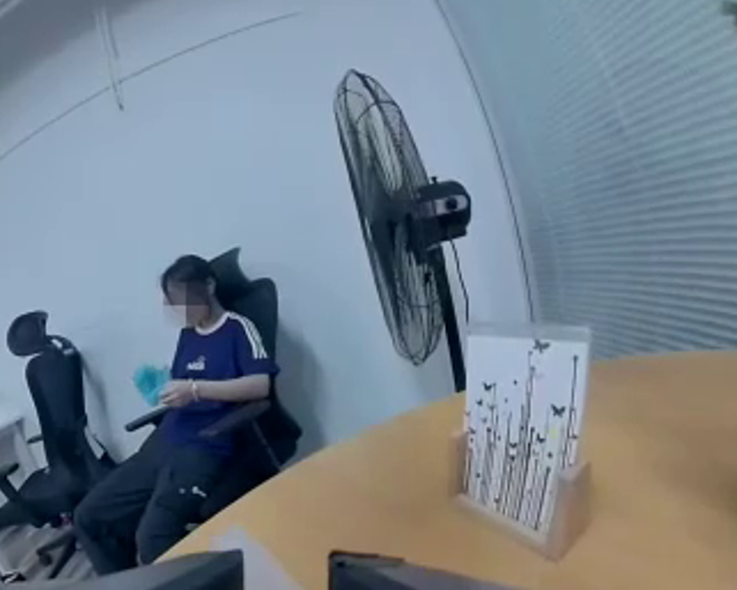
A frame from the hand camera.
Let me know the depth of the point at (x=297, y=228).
about 1.426 m
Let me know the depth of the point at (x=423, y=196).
about 0.921 m
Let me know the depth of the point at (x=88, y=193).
about 1.305 m
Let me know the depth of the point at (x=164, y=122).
about 1.347 m
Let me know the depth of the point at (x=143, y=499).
about 0.800 m
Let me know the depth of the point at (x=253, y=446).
about 0.918 m
